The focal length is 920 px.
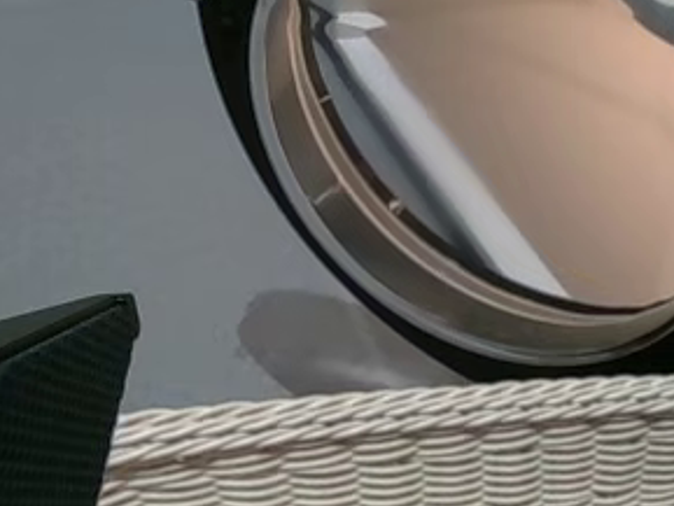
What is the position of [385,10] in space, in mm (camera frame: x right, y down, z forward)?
(21, -103, 385)

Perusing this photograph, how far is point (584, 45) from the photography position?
0.354 meters

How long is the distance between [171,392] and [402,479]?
501mm

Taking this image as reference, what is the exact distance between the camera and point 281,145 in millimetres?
438

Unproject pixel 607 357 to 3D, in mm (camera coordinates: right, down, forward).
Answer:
(120, 47, 398)

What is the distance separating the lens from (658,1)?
0.334m

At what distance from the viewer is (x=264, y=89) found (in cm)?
42.4

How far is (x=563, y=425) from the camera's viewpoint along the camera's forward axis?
1.003 feet

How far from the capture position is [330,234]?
448 mm

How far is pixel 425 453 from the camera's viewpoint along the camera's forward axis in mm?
298

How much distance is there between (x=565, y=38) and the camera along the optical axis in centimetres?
35.7

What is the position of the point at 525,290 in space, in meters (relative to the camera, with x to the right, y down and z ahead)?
(0.086, 0.017, 0.408)

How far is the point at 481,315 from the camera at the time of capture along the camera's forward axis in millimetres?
425
